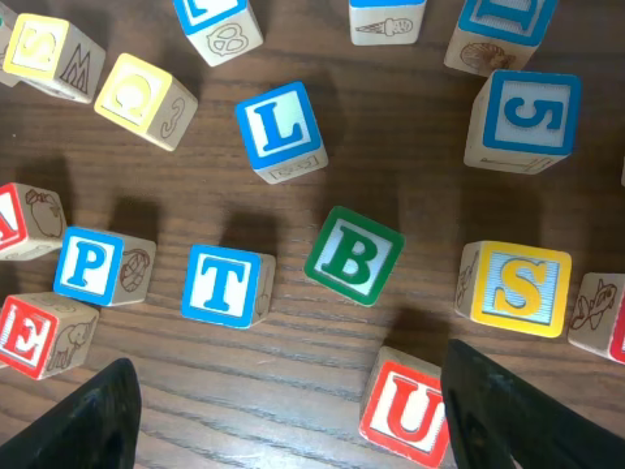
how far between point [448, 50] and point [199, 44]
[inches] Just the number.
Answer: 4.3
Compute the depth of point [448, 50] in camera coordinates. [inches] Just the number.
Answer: 7.1
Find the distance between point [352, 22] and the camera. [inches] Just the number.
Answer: 7.1
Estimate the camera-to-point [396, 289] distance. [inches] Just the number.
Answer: 7.4
